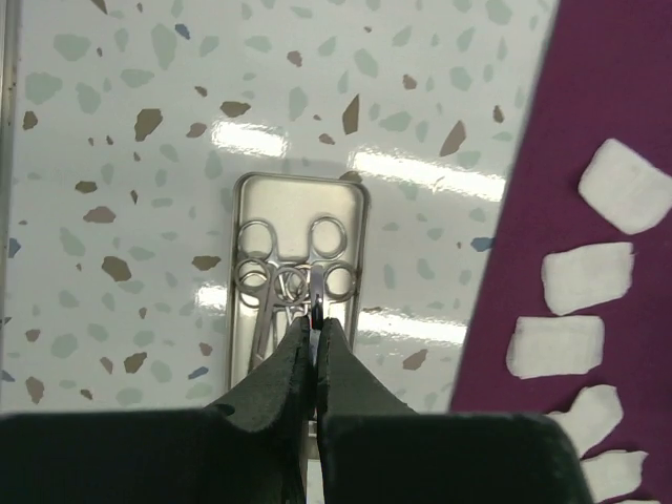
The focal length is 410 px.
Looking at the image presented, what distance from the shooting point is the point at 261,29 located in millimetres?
264

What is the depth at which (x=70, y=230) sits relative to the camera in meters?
0.28

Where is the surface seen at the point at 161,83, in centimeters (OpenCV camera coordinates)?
(-11.9, -11.2, 26.5)

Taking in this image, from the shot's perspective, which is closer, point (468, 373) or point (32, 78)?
point (32, 78)

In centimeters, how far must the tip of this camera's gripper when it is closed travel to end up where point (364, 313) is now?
16.1

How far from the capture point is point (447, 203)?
11.63 inches

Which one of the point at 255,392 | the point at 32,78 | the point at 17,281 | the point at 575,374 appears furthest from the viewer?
the point at 575,374

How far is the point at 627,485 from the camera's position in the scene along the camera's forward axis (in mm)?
349

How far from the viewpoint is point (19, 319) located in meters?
0.28

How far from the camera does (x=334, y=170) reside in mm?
285

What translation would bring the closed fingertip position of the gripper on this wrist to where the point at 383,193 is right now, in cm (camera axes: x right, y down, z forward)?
(3.7, -6.8, 14.2)

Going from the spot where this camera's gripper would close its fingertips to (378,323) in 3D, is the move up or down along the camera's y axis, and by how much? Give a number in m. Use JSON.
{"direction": "down", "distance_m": 0.027}

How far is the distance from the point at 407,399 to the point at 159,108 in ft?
0.91

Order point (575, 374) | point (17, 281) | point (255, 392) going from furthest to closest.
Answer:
point (575, 374), point (17, 281), point (255, 392)

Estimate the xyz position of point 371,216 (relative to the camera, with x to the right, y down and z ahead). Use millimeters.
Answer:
(20, -28, 293)

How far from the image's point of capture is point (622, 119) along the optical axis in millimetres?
291

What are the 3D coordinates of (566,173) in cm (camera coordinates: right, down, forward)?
(16.3, -5.9, 29.6)

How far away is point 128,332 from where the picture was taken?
29.3cm

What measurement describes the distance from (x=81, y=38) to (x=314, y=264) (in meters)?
0.21

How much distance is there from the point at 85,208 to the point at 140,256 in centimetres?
4.8

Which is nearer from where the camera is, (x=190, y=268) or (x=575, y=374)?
(x=190, y=268)

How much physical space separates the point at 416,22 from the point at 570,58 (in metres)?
0.11

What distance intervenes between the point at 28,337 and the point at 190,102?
20.2 cm

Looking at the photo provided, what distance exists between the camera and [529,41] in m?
0.28

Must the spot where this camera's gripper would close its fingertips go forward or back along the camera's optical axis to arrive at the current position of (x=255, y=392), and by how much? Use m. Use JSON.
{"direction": "back", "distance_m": 0.065}

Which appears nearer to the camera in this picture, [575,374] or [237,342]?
[237,342]

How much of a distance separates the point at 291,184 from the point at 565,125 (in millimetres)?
199
